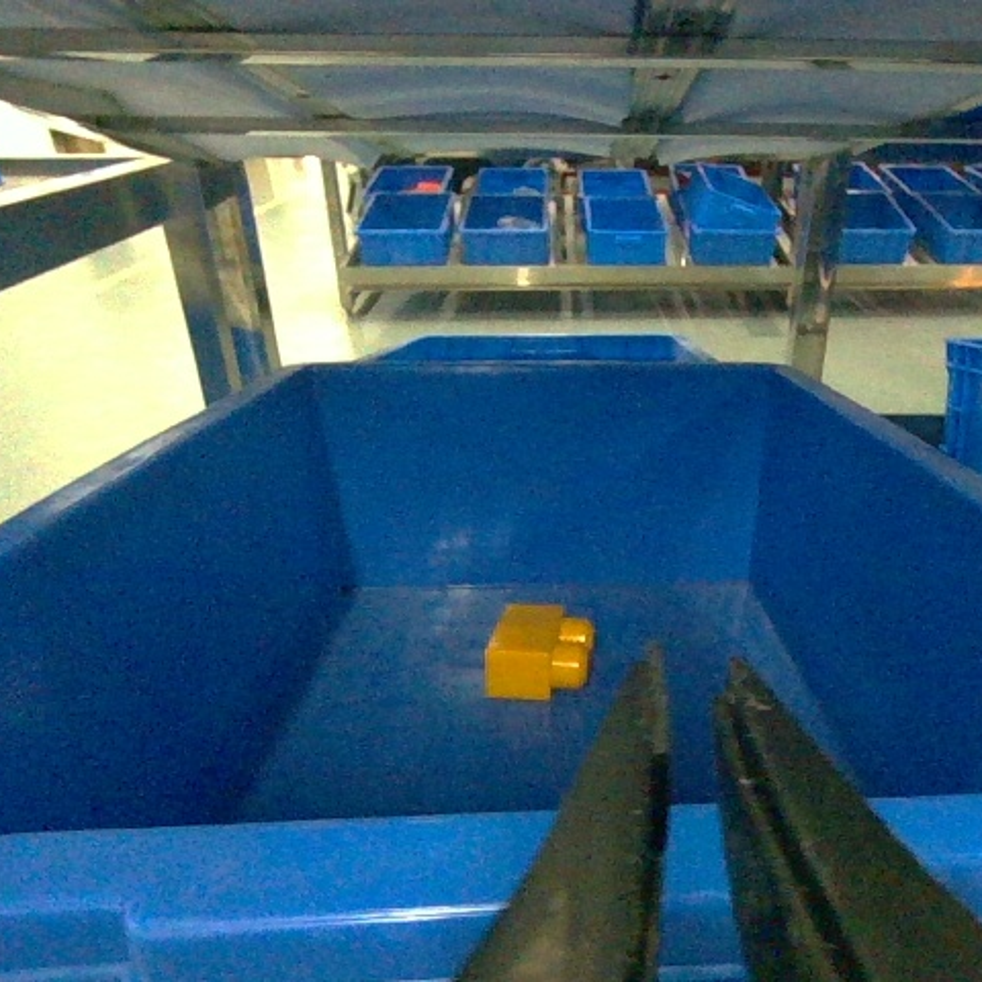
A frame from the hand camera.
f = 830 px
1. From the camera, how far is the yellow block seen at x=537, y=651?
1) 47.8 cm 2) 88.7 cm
1) 47.8 cm
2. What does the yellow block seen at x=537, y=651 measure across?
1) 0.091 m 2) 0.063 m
2) 0.063 m
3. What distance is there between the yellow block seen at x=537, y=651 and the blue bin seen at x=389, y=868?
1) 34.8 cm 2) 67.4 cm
1) 34.8 cm
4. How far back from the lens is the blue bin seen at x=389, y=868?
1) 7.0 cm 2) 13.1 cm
2) 13.1 cm
